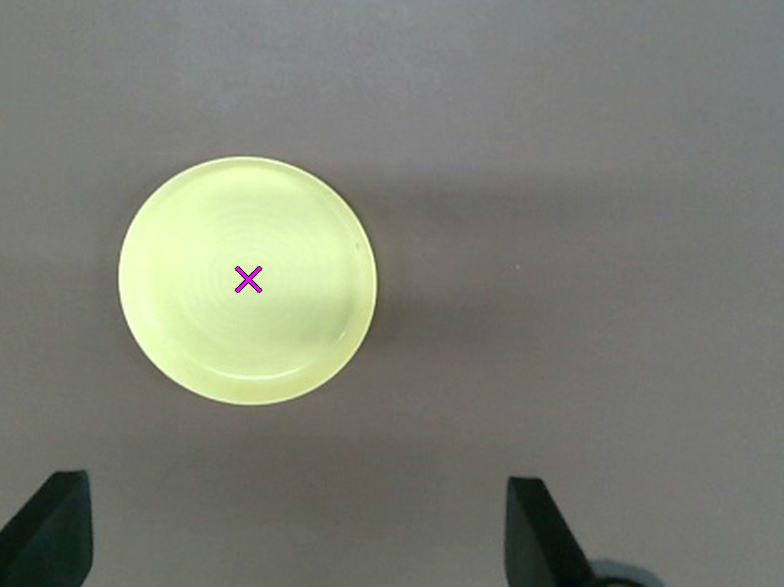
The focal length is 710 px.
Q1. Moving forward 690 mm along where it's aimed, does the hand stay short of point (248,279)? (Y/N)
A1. N.

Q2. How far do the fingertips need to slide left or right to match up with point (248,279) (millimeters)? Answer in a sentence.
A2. The lateral offset of point (248,279) from the gripper fingertips is 61 mm left.

